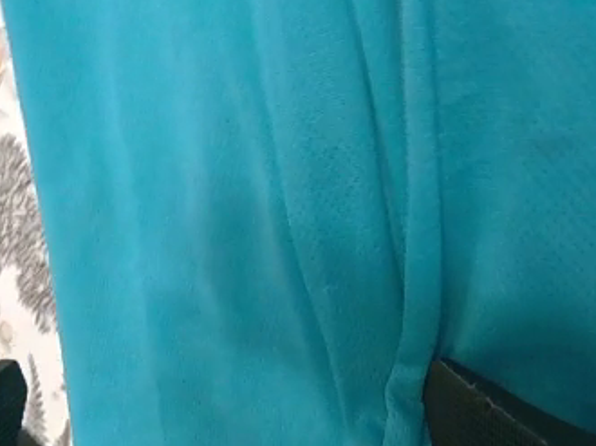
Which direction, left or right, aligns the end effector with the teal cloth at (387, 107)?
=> right
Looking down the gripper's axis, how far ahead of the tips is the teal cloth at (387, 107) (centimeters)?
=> approx. 3.3 centimeters
